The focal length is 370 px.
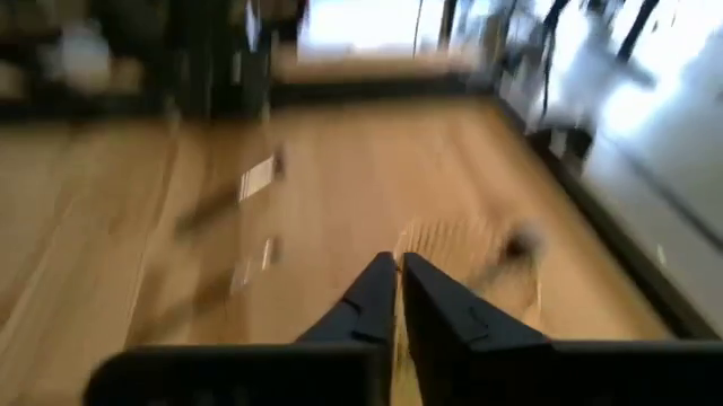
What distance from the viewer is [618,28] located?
2.78 meters

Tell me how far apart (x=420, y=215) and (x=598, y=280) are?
0.533ft

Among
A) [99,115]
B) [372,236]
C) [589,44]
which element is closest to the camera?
[372,236]

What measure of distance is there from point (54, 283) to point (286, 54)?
1.326 ft

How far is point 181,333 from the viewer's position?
267mm

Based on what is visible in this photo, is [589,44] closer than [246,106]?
No

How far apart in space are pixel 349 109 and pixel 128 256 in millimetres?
303

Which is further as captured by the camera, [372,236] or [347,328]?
[372,236]

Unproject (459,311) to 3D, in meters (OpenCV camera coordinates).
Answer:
(0.017, 0.020, 0.070)

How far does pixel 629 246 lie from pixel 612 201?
0.06 m

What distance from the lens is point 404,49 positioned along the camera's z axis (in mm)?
585

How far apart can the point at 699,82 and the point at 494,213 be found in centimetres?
302.6

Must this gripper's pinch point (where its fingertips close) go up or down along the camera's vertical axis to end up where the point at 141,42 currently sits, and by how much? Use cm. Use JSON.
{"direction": "up", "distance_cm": 10.8}

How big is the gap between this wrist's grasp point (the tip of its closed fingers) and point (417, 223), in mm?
245

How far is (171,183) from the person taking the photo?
0.38 m

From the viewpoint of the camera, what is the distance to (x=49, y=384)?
23.9cm

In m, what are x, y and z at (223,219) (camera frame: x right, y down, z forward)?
(-0.137, 0.014, 0.345)

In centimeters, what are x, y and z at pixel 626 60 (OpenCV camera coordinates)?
(186.5, -104.6, 264.0)

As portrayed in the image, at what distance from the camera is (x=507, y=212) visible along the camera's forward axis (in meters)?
0.37

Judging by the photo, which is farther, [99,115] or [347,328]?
[99,115]

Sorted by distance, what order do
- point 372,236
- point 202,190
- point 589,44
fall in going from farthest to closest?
point 589,44 > point 202,190 > point 372,236

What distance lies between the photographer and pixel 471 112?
0.49m

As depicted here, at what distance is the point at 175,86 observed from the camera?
0.21 meters

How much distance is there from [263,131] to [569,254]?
0.35 meters

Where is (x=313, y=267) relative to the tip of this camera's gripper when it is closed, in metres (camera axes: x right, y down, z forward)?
(-0.057, 0.035, 0.203)

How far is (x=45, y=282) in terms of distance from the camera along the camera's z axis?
29.1 centimetres

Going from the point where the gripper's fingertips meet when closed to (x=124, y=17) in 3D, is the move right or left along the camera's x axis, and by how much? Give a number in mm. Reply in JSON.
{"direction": "left", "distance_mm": 142}
